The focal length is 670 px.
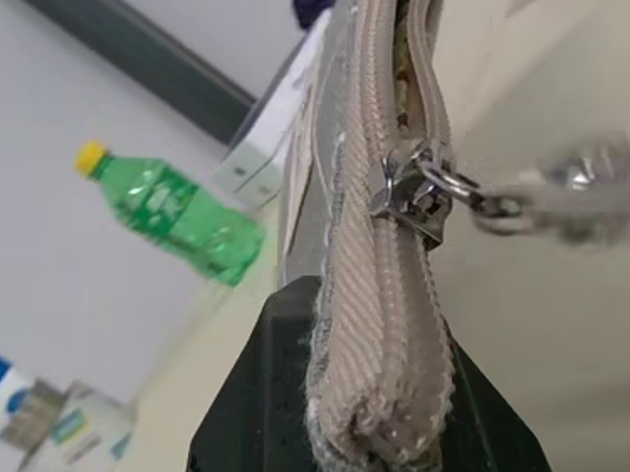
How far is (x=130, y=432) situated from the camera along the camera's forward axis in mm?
522

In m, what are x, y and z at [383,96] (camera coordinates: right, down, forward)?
(0.009, -0.019, 0.091)

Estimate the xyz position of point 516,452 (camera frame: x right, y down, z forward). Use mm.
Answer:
(19, 21, 65)

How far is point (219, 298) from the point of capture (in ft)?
1.803

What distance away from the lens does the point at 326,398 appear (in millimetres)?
60

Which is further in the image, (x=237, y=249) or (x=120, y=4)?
(x=120, y=4)

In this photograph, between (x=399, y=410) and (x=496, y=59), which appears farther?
(x=496, y=59)

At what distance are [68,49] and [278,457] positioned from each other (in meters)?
0.965

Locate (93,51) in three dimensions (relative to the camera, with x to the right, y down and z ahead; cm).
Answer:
(-31.5, -26.3, 92.6)

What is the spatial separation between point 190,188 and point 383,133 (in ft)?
1.442

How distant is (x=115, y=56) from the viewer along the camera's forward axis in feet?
3.000

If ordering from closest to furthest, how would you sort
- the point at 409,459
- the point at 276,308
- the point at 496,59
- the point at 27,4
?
the point at 409,459 < the point at 276,308 < the point at 496,59 < the point at 27,4

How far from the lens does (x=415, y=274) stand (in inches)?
2.73

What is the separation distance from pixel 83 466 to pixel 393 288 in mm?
497

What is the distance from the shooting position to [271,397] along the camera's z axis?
67 millimetres

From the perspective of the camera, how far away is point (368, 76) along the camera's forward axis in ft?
0.307

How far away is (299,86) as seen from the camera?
0.584m

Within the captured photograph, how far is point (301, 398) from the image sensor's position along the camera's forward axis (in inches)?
2.64

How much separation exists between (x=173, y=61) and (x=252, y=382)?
90.3 cm

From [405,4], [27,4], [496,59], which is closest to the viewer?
[405,4]

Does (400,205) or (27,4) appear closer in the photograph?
(400,205)

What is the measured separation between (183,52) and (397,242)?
905mm
